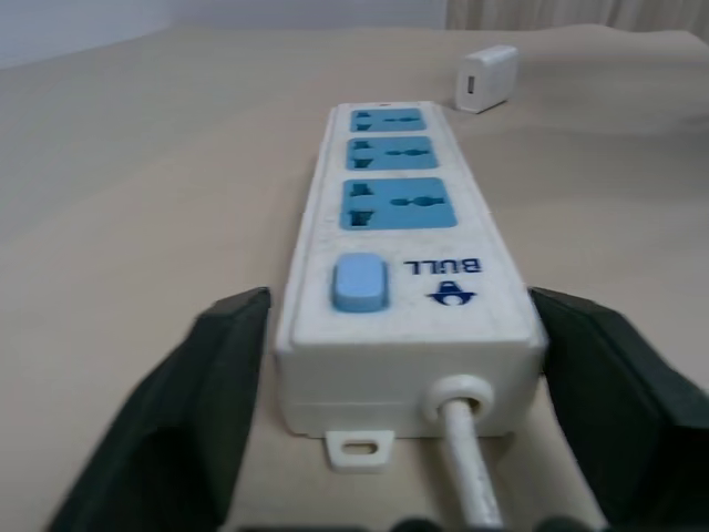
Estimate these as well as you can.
Which would need the smaller protective sleeve, the blue switch or the white charger?
the blue switch
If you spun the picture half a turn, which of the white charger or the blue switch would sit lower in the frame?
the white charger
If a sorter got both items wrong, which would it have put in the 'large' bin: the white charger or the blue switch?
the blue switch
Which way should I slide the picture under the crop box to centre the white charger, left or right?
left
To centre the white charger, which direction would be productive to pan, left or right?
right
If objects were handed over in order from the top of the image to the bottom, which of the blue switch or the white charger would be handed over last?
the blue switch
